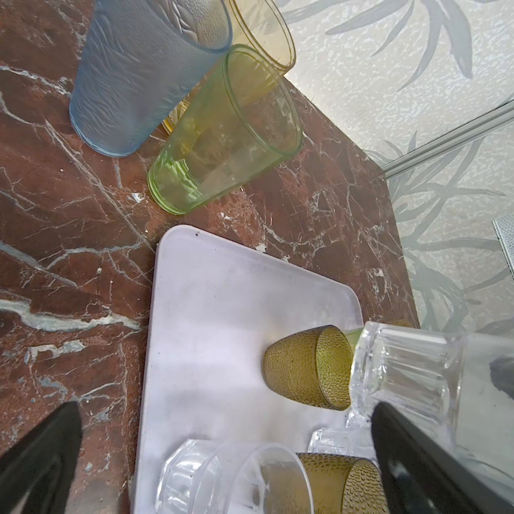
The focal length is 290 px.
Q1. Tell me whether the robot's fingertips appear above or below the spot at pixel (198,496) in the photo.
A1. Above

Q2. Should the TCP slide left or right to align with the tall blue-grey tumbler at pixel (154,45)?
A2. left

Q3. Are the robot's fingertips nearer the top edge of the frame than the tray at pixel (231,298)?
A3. No

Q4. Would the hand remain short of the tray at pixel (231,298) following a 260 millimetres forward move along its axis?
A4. No

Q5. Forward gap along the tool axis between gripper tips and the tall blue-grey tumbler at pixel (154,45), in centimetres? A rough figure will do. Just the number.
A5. 14

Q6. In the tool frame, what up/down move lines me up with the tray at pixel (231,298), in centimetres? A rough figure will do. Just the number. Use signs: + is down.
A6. 10

